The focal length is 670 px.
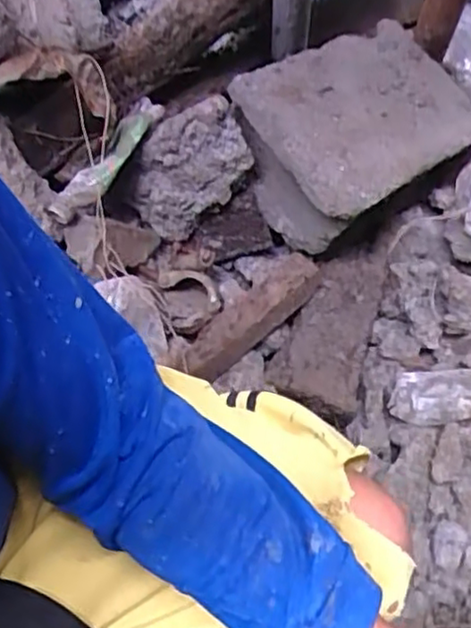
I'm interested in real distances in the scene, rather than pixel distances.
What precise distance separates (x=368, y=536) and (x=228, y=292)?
0.424 m

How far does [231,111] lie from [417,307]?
334mm

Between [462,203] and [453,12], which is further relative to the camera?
[462,203]

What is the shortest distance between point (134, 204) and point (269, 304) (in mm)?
215

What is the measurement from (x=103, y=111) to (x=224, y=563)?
511 millimetres

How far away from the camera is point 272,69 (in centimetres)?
74.8

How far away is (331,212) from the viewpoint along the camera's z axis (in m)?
0.694

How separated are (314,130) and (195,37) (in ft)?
0.712

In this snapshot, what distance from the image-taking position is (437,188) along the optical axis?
33.27 inches

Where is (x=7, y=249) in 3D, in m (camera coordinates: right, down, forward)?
(-0.105, -0.030, 0.313)

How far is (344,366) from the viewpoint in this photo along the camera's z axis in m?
0.775

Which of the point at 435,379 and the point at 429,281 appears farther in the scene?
the point at 429,281

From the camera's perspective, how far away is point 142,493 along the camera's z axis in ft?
1.339

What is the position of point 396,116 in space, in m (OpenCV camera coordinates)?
(0.184, -0.226, 0.751)

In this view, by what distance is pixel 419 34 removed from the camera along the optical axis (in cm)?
80.6

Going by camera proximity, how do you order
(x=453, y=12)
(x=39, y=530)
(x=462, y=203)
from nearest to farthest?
(x=39, y=530) < (x=453, y=12) < (x=462, y=203)

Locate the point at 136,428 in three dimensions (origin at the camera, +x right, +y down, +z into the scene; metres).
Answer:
(-0.060, 0.068, 0.414)

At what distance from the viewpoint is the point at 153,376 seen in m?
0.429

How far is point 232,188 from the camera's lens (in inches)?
30.63

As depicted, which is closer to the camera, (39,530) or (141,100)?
(39,530)

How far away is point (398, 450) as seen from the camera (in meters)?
0.813

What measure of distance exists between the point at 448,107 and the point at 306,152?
0.655ft

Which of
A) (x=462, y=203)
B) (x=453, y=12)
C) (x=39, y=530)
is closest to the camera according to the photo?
(x=39, y=530)
